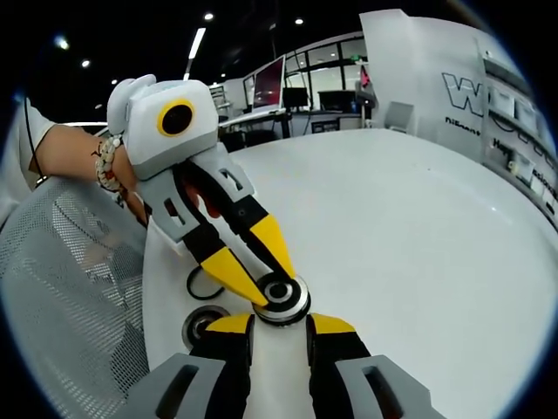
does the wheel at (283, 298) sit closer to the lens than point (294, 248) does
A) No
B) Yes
B

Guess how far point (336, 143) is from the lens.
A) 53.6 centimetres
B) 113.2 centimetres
A

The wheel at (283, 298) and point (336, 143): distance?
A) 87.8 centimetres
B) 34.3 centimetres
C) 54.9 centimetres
C

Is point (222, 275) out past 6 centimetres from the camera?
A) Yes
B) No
A

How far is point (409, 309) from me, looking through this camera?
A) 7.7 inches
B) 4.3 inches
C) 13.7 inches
B

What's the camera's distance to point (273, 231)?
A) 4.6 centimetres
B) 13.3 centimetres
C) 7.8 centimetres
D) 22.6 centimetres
B

